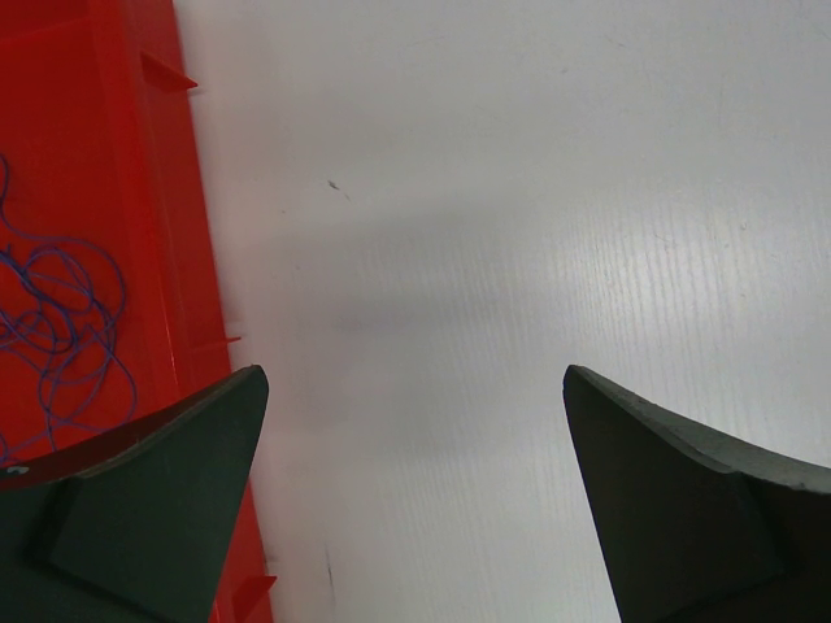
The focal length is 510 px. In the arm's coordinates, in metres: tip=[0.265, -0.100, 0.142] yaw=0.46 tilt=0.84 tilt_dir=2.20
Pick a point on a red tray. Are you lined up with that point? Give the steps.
Red tray: pixel (96, 129)
Spot straight below the gripper: (462, 336)
Offset right in the image ≈ -0.221 m
Offset up in the image ≈ 0.124 m
Image right, in the arm's axes = (cos(yaw), sin(yaw)) = (cos(0.46), sin(0.46)) = (0.896, 0.444)
Image up, in the arm's axes = (-sin(yaw), cos(yaw)) = (-0.444, 0.896)
Move = offset right × image right + offset up × image up = -0.221 × (0.896, 0.444) + 0.124 × (-0.444, 0.896) = (-0.253, 0.013) m
New position = tip + move = (0.265, -0.100) + (-0.253, 0.013) = (0.012, -0.087) m
Length of the move = √((-0.253)² + 0.013²) = 0.253 m
Lined up (within 0.02 m)? 0.253 ≥ 0.02, so no
